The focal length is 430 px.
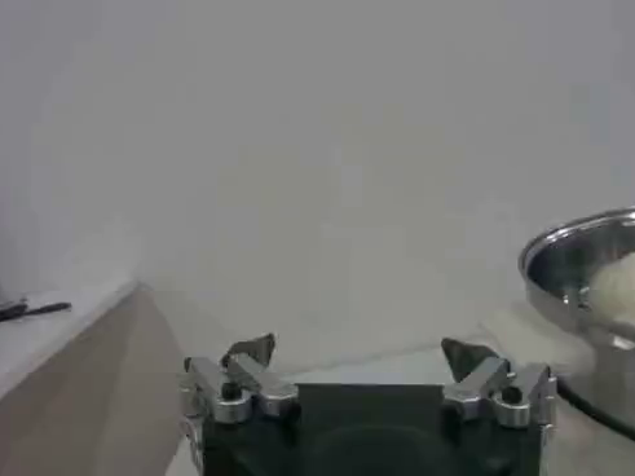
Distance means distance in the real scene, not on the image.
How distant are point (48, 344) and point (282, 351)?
0.332 meters

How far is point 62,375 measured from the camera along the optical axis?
72.1 cm

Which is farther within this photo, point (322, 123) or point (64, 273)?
point (64, 273)

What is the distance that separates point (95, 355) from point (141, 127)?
0.377 metres

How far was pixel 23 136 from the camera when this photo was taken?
0.621m

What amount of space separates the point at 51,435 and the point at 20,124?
52.0cm

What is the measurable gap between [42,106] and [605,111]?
30.69 inches

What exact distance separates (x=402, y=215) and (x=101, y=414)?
1.991 feet

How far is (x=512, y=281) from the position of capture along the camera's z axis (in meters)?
0.635

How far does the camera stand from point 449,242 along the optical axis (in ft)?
2.054

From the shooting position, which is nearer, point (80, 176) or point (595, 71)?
point (595, 71)

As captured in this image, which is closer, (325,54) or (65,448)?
(325,54)

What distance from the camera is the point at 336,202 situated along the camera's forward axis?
62.2 cm

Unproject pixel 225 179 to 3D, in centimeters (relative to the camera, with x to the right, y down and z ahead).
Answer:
(-13.1, -8.5, 62.3)

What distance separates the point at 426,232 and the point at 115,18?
20.33 inches

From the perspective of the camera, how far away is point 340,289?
0.655 metres

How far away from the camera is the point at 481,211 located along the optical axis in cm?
61.1

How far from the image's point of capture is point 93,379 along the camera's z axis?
0.722 meters

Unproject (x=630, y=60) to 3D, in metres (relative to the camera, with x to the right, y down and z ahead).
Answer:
(0.416, -0.236, 0.542)

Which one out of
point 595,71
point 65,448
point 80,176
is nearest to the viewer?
point 595,71

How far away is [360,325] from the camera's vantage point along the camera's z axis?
66.9 cm

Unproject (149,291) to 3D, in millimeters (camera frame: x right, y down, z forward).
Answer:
(-260, 83, 673)

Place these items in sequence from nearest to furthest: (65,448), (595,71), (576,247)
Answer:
1. (576,247)
2. (595,71)
3. (65,448)
